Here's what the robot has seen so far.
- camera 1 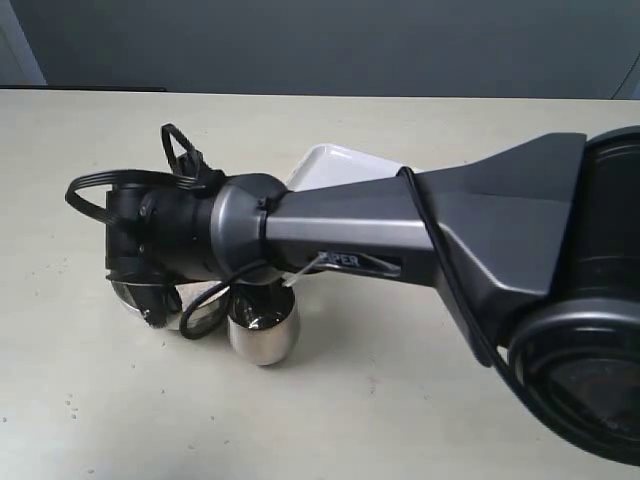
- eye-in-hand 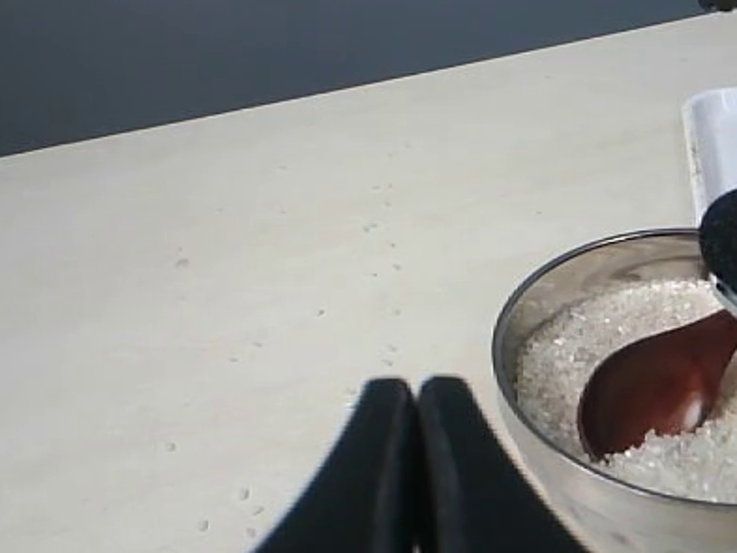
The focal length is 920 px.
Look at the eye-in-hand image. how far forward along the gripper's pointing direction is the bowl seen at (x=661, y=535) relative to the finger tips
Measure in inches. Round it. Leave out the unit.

5

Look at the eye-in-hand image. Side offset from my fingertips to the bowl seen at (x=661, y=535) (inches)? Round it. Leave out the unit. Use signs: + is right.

3

